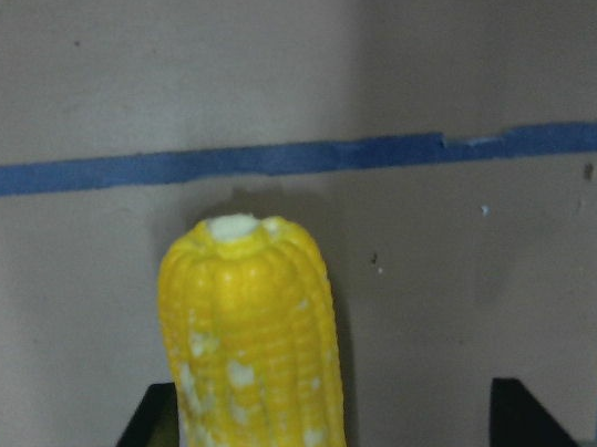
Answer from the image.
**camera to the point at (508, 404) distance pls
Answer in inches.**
5.3 inches

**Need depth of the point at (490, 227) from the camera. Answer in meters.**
0.166 meters

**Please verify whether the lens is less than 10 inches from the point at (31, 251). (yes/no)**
yes

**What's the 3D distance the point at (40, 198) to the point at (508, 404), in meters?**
0.148 meters

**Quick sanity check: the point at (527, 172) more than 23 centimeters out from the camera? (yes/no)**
no

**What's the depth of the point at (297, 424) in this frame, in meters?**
0.151 meters

